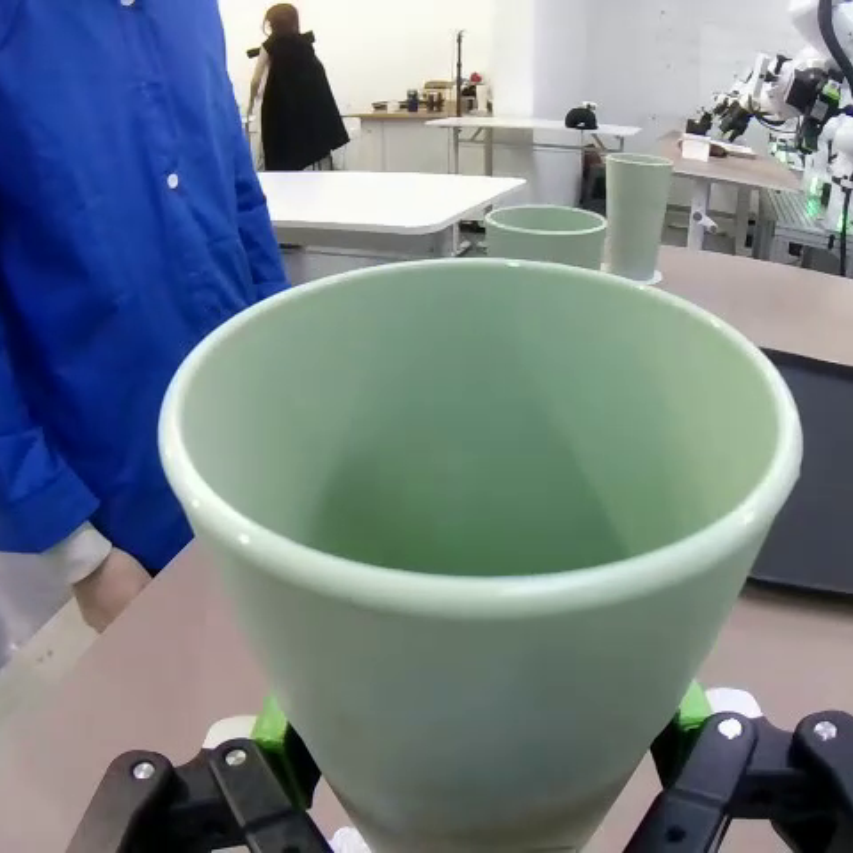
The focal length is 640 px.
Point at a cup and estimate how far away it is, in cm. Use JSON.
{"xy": [528, 240], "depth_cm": 41.1}
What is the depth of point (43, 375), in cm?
46.2
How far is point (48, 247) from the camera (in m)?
0.42
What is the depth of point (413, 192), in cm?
139.5
